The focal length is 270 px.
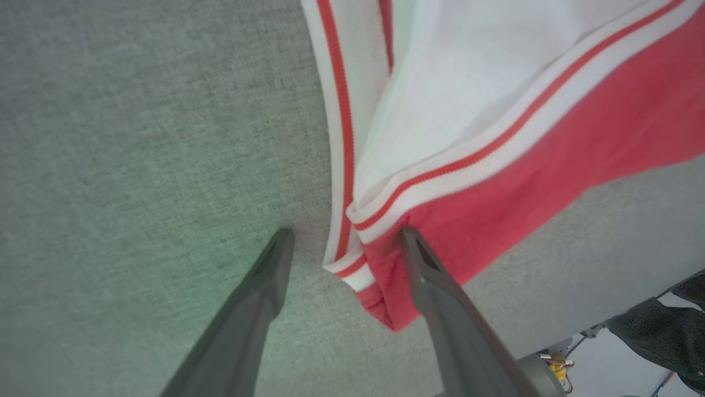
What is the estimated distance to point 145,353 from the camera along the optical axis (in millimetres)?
120

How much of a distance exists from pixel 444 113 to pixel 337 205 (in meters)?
0.051

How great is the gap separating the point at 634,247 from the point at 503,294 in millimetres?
91

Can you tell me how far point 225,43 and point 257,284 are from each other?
7.5cm

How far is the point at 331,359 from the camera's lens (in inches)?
5.62

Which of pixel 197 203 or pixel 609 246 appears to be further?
pixel 609 246

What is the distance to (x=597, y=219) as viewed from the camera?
0.456ft

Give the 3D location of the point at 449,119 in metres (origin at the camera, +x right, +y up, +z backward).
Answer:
(0.035, 0.026, -0.096)

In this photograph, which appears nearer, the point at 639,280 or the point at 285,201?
the point at 285,201

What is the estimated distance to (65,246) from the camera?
0.319 ft

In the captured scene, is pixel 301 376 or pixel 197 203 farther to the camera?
pixel 301 376

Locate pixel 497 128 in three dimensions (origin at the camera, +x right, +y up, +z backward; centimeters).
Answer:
(5.5, 2.4, -10.1)

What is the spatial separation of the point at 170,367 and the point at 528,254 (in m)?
0.186

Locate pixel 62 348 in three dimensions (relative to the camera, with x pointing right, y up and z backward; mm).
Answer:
(-130, -71, -112)

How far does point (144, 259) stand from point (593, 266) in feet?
0.758

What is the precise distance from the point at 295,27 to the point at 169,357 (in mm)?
152

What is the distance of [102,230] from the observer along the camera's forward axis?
98mm

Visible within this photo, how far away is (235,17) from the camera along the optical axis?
82mm

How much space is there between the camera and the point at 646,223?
14.9cm

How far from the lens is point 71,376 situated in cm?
11.9

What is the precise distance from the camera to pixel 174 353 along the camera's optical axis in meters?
0.122
